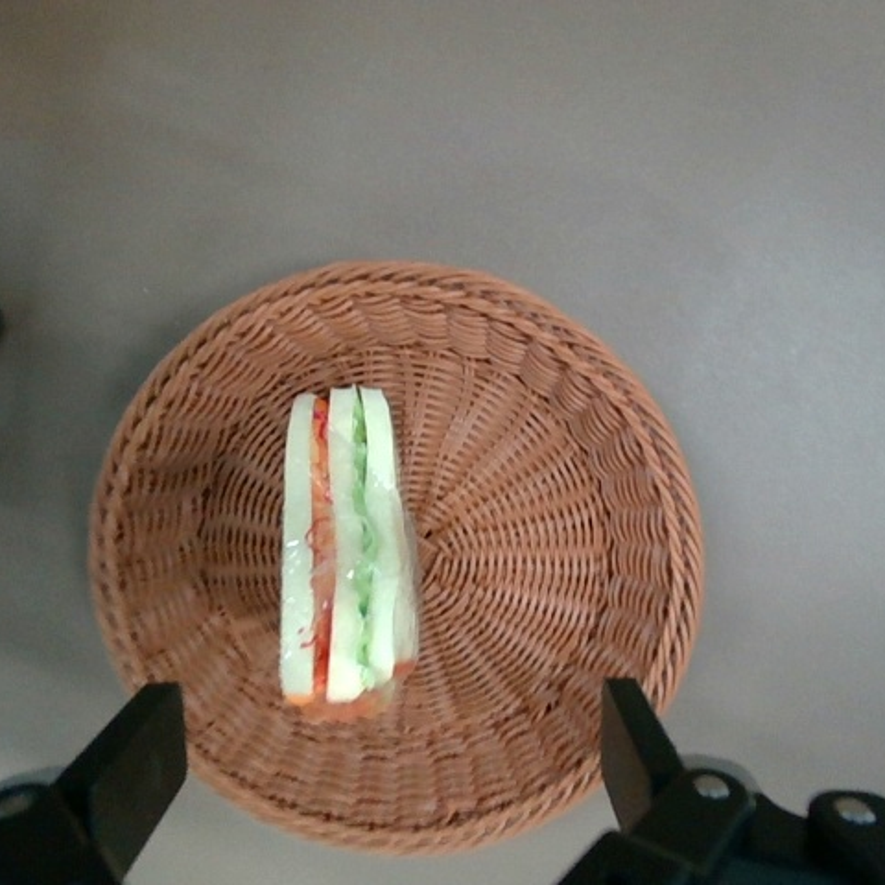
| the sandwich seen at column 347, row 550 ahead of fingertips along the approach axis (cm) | 13.4 |
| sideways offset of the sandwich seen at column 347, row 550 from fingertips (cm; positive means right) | -4.6 |
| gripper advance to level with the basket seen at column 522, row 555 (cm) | 20.8 |
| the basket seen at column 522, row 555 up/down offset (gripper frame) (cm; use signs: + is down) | 3.7 |
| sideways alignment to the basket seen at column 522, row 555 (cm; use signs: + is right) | 3.0 |
